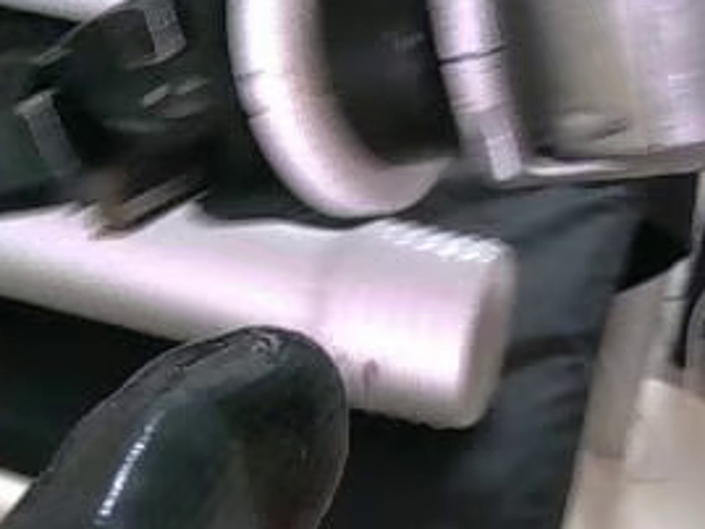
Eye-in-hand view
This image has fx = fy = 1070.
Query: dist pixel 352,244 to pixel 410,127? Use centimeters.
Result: 11.7 centimeters
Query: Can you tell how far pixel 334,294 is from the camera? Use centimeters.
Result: 30.1 centimeters
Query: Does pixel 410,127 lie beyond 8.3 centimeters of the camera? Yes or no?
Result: yes
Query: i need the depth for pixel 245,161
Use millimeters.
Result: 206 millimeters
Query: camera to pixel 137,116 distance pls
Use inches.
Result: 8.0 inches
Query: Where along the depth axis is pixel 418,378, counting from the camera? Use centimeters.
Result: 29.6 centimeters
